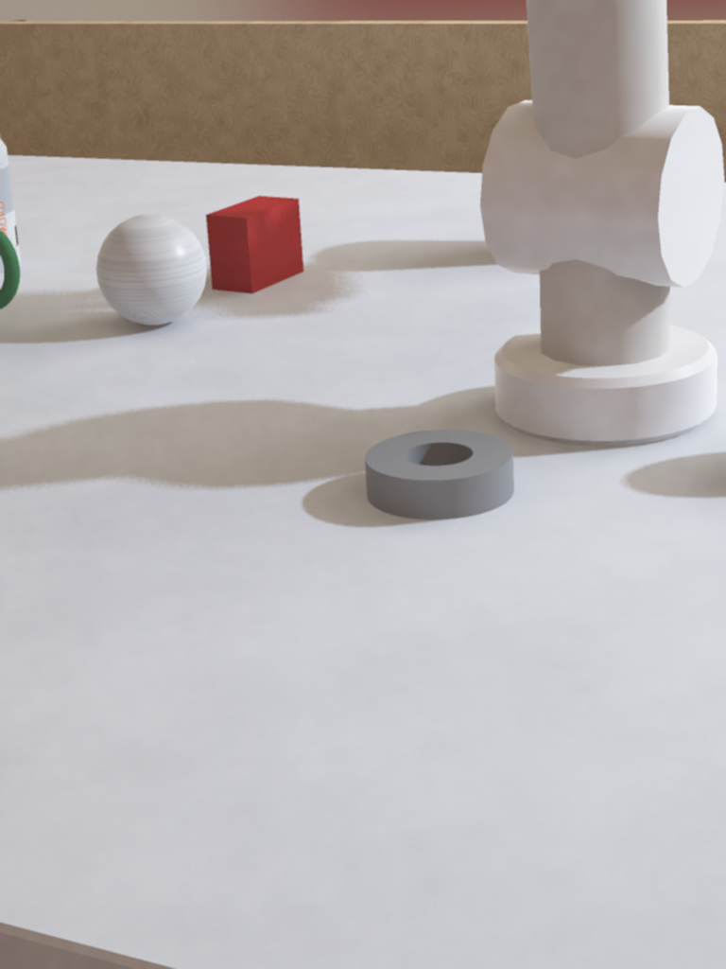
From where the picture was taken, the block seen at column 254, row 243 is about 1192 mm away.
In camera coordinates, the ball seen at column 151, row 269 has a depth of 1096 mm.
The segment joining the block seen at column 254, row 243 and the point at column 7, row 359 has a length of 199 mm.
